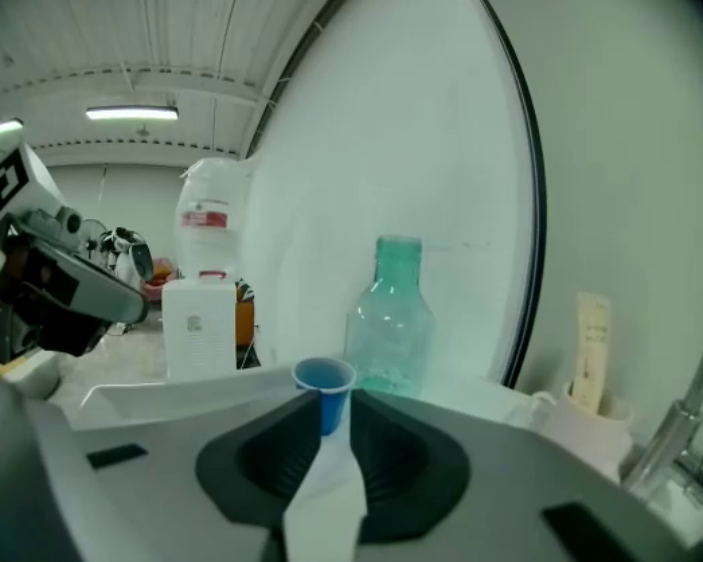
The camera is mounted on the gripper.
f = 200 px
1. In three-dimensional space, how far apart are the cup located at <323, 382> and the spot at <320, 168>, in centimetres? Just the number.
76.0
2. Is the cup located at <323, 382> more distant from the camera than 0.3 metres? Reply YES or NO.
NO
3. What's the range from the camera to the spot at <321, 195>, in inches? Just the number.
28.2
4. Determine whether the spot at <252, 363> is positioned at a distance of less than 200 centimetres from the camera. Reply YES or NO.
YES
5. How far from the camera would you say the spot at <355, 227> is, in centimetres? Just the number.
54.8
